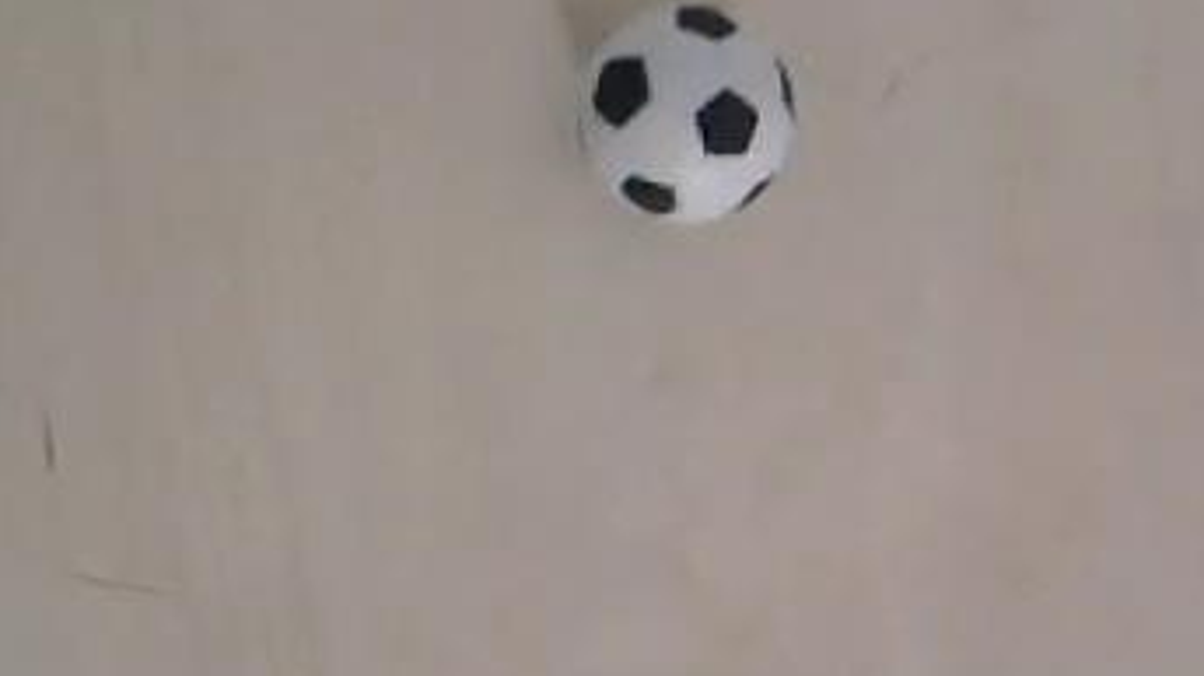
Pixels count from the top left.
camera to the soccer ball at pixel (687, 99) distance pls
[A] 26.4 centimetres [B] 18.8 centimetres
A
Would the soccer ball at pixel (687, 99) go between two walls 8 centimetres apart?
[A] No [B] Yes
B
